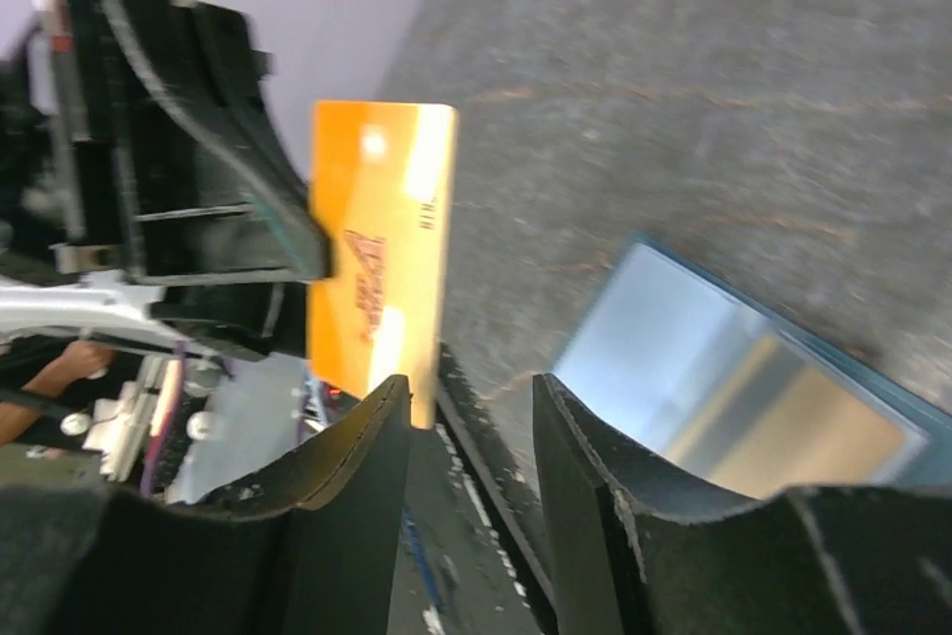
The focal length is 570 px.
**The gripper must shift which way to line up with the orange-yellow credit card at 382,162, left or right? Tell me briefly.**
Hmm, left.

**From the fingertips, how far forward (along the gripper axis) is the orange-yellow credit card at 382,162, in mm? A rough figure will do. Answer in a sentence.**
It's 44 mm.

